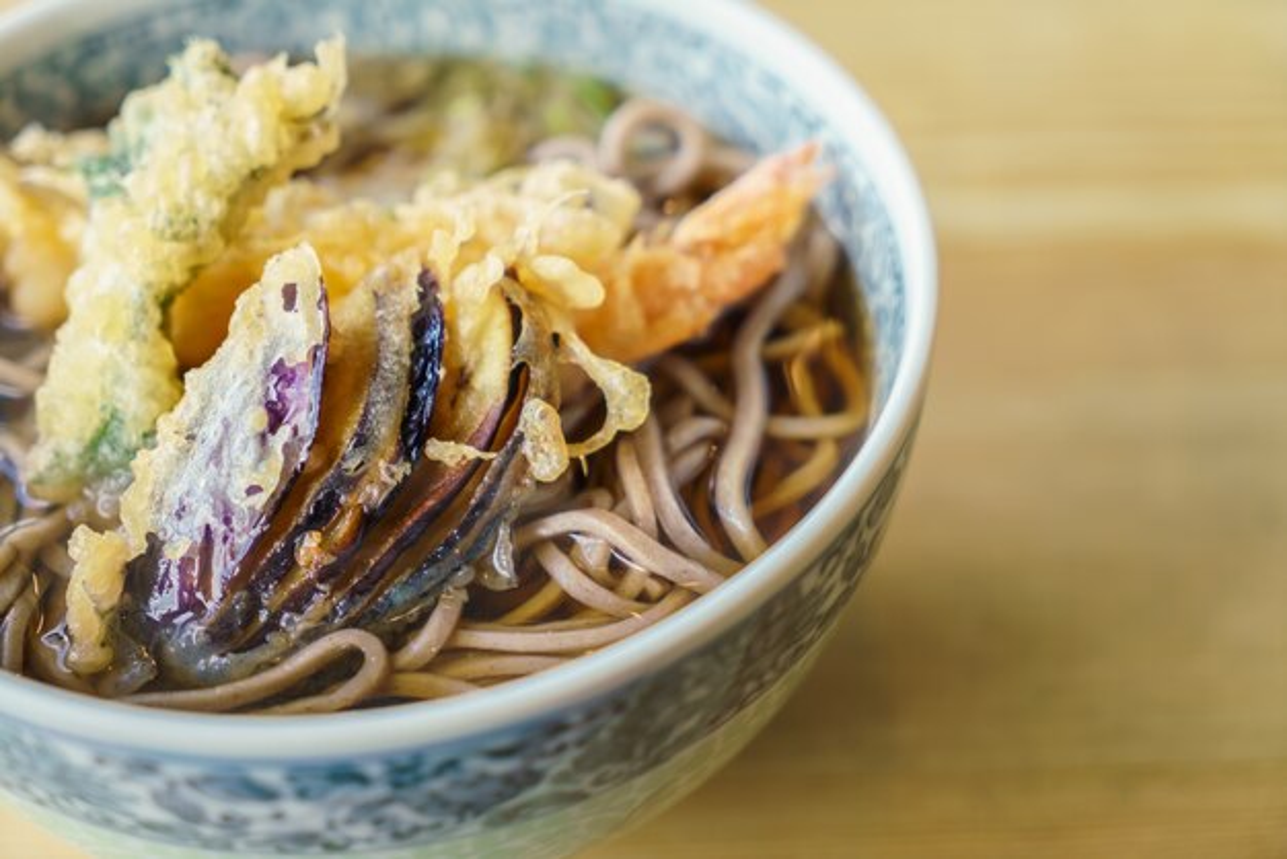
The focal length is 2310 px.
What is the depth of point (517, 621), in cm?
38.9
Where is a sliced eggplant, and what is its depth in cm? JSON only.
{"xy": [342, 459], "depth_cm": 36.9}
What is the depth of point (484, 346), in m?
0.383
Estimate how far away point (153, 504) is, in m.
0.374
